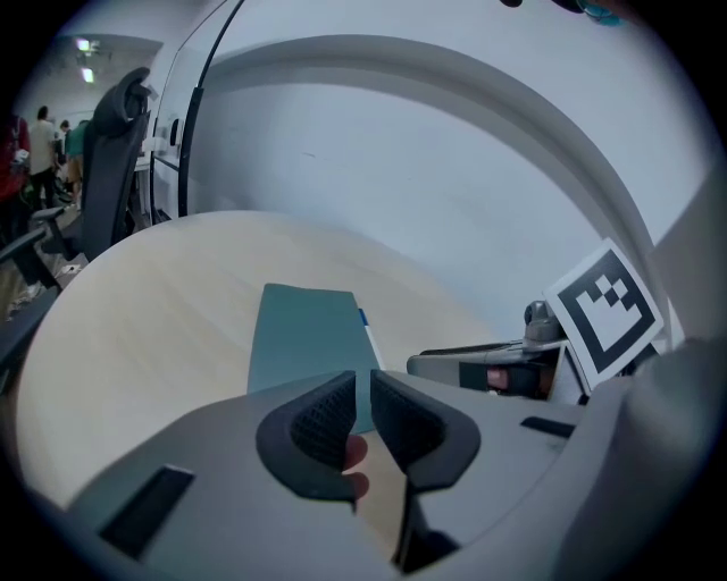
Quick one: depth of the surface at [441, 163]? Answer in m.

0.535

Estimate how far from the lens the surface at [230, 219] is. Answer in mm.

419

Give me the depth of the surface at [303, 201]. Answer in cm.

76.9

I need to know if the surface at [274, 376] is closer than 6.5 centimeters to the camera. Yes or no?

no

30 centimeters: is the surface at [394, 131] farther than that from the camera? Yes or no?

yes

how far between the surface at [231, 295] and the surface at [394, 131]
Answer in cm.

77.2

